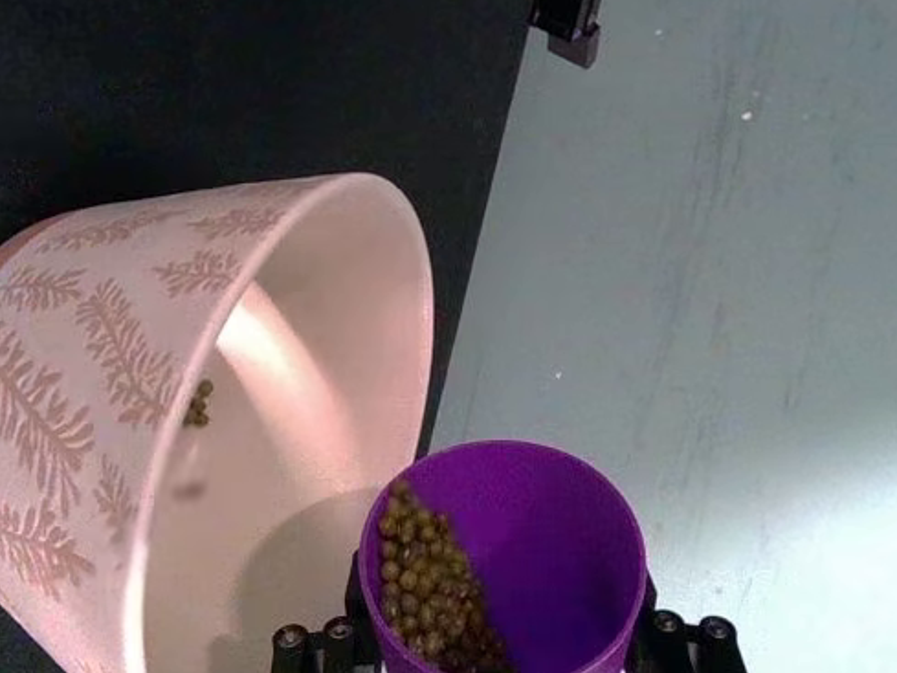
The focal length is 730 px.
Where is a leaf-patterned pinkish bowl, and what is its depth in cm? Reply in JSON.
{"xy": [147, 543], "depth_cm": 11.3}
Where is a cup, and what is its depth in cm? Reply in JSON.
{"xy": [551, 536], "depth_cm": 16.4}
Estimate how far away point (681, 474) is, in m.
0.758
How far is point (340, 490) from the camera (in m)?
0.229
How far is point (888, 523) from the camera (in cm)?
70.2
